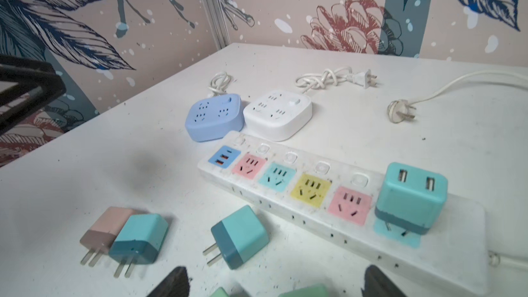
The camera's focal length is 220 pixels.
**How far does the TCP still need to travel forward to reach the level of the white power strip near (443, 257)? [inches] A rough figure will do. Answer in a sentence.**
The forward distance from the fingertips along the gripper's axis to the white power strip near (443, 257) is 2in.

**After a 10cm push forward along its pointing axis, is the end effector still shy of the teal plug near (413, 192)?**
no

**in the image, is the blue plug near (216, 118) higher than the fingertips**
Yes.

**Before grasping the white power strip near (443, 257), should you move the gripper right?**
yes

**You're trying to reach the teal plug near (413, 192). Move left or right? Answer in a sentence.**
To reach the teal plug near (413, 192), the hand has to go right.

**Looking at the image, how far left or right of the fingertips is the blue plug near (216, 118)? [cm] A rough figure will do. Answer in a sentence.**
Laterally, the blue plug near (216, 118) lies away from the gripper tips by 10cm left.

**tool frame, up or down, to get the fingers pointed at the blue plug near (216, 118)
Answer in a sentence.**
For pointing at the blue plug near (216, 118), the required vertical shift in gripper coordinates is down.

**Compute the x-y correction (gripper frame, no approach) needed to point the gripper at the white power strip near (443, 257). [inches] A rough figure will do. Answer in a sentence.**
The in-plane displacement from the gripper axis to the white power strip near (443, 257) amounts to 5in right and 2in down.

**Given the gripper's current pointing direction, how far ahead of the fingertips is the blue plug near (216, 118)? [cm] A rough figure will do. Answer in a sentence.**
Measured along the approach axis, the fingertips are short of the blue plug near (216, 118) by 29cm.

